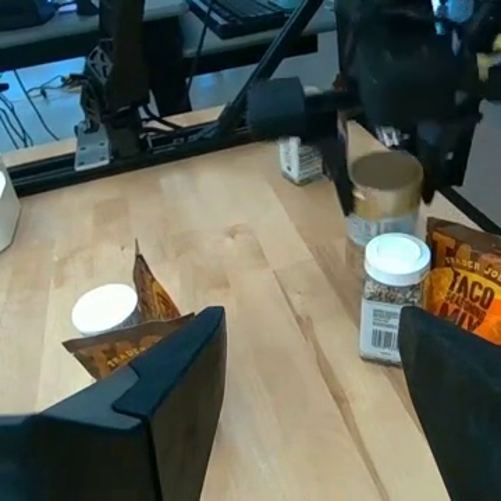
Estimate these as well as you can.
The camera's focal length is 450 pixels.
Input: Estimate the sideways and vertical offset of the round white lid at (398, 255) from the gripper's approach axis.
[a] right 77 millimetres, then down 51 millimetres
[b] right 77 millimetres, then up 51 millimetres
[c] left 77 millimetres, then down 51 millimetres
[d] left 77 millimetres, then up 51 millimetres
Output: a
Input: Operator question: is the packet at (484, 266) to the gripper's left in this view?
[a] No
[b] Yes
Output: a
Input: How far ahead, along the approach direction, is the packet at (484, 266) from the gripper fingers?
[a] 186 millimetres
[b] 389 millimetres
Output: a
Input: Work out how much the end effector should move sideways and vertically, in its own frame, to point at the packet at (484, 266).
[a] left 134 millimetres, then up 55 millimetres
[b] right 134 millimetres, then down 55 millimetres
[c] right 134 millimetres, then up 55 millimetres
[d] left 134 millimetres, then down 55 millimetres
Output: b
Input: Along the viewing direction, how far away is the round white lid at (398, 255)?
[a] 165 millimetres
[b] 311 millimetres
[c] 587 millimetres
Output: b
